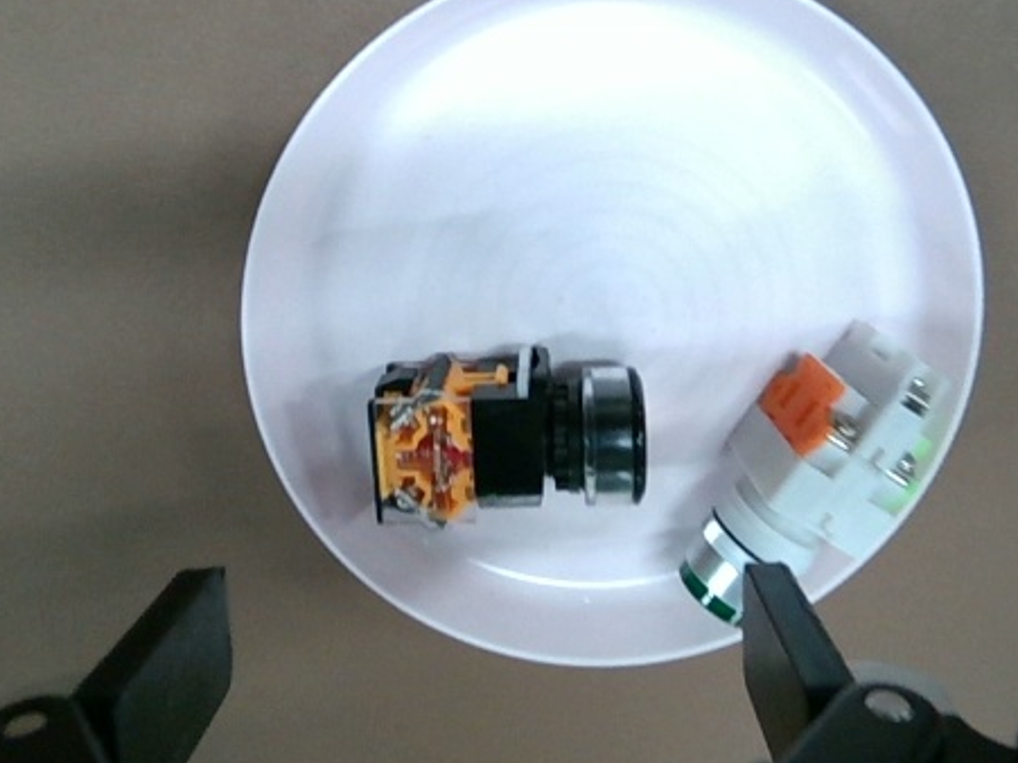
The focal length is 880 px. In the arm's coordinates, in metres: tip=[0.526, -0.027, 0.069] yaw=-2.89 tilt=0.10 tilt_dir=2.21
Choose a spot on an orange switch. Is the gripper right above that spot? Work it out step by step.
Orange switch: at (504, 436)
Spot straight below the gripper: (487, 471)
Gap right in the image ≈ 0.004 m
Gap up in the image ≈ 0.008 m
Image right, in the arm's axes = (cos(yaw), sin(yaw)) = (cos(-2.89), sin(-2.89)) = (-0.969, -0.249)
Image up, in the arm's axes = (-sin(yaw), cos(yaw)) = (0.249, -0.969)
Move = gap right · image right + gap up · image up = 0.004 · (-0.969, -0.249) + 0.008 · (0.249, -0.969) = (-0.002, -0.009) m
Target = tip + move = (0.526, -0.027) + (-0.002, -0.009) = (0.524, -0.036) m
Distance to move = √((-0.002)² + (-0.009)²) = 0.009 m
Lined up (within 0.02 m)? 0.009 < 0.02, so yes
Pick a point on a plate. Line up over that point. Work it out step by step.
Plate: at (603, 170)
Spot straight below the gripper: (487, 471)
Gap right in the image ≈ 0.031 m
Gap up in the image ≈ 0.068 m
Image right, in the arm's axes = (cos(yaw), sin(yaw)) = (cos(-2.89), sin(-2.89)) = (-0.969, -0.249)
Image up, in the arm's axes = (-sin(yaw), cos(yaw)) = (0.249, -0.969)
Move = gap right · image right + gap up · image up = 0.031 · (-0.969, -0.249) + 0.068 · (0.249, -0.969) = (-0.013, -0.074) m
Target = tip + move = (0.526, -0.027) + (-0.013, -0.074) = (0.513, -0.101) m
Distance to move = √((-0.013)² + (-0.074)²) = 0.075 m
Already lined up (within 0.02 m)? 0.075 ≥ 0.02, so no
